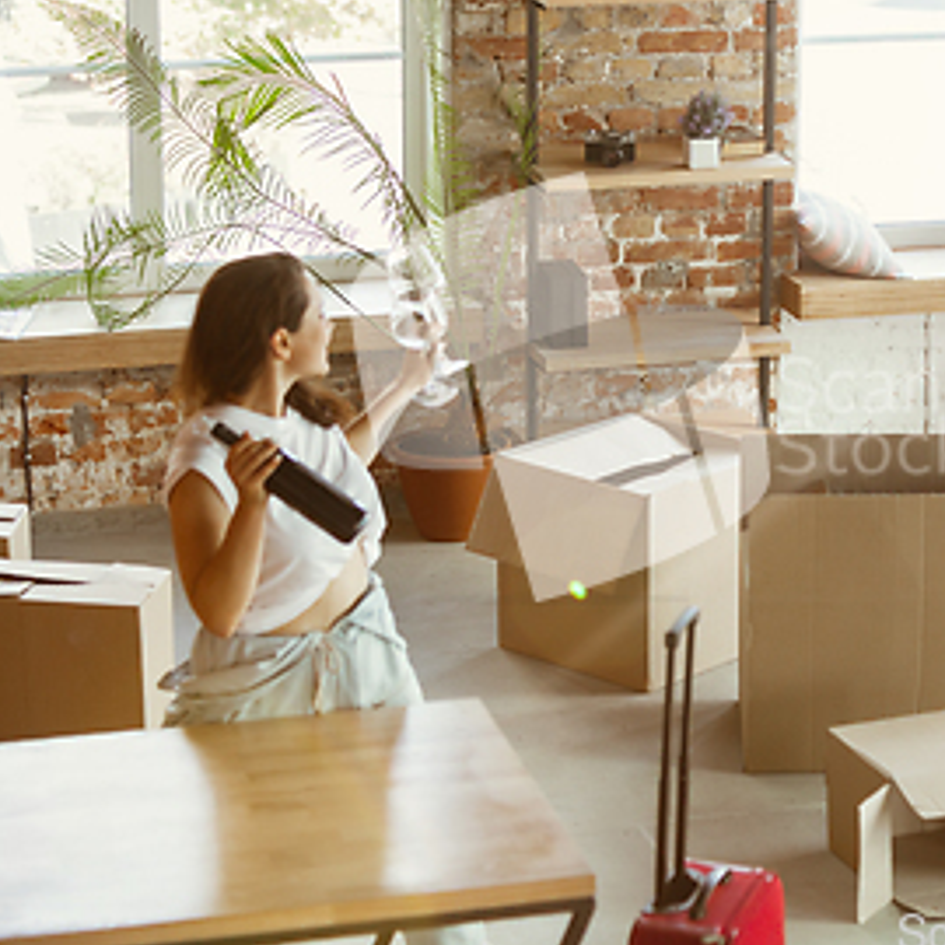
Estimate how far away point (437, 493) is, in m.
5.152
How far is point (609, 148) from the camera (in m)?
5.141
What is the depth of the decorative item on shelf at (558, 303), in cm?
519.5
